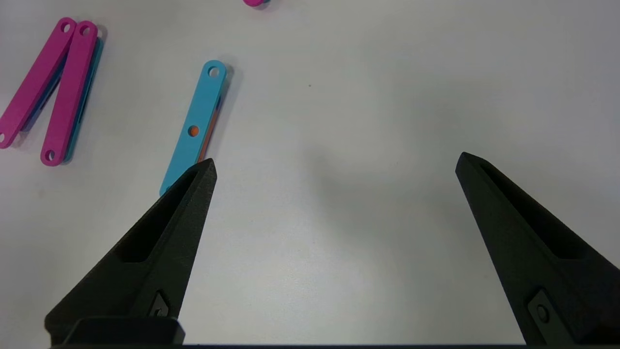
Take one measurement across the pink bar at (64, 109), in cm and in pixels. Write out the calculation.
True size ~ 12.8 cm
Endpoints: (50, 166), (88, 21)
Size in the image = sqrt((88 - 50)**2 + (166 - 21)**2) = 150 px
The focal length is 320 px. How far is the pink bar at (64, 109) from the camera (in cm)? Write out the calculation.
Depth = focal length * true size / size in the image = 320 * 12.8 / 150 = 27.3 cm
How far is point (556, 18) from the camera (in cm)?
23.1
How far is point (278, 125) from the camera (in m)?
0.250
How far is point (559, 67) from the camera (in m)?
0.227
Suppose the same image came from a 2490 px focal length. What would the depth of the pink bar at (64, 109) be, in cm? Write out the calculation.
Depth = focal length * true size / size in the image = 2490 * 12.8 / 150 = 212.5 cm
